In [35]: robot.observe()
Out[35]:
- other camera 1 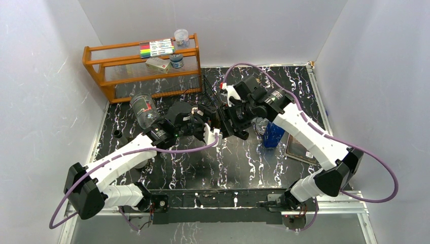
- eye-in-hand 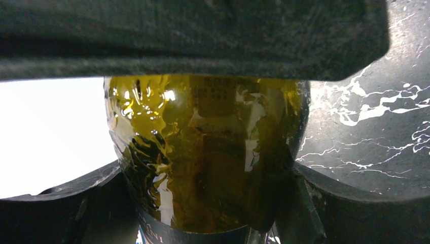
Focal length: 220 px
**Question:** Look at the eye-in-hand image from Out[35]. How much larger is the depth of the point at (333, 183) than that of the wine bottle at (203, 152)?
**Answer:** 2.1 centimeters

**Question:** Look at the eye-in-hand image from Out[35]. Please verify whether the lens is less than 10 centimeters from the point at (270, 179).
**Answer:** yes

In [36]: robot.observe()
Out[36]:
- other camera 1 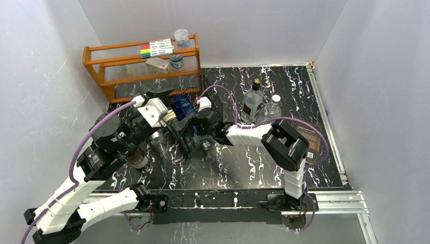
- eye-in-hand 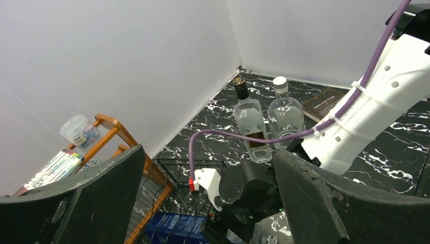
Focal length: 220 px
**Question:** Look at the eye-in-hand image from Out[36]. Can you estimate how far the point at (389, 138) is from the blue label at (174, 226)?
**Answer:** 59.2 centimeters

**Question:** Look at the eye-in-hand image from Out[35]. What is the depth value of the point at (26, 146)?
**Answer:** 49.5 centimeters

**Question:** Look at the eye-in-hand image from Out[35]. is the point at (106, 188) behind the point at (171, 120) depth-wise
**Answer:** yes

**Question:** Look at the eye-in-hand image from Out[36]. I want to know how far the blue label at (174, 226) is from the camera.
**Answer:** 51.1 centimeters

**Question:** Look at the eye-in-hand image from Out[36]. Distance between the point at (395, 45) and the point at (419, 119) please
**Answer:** 50.0 centimeters

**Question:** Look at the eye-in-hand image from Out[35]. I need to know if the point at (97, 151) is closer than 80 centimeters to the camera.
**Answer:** yes

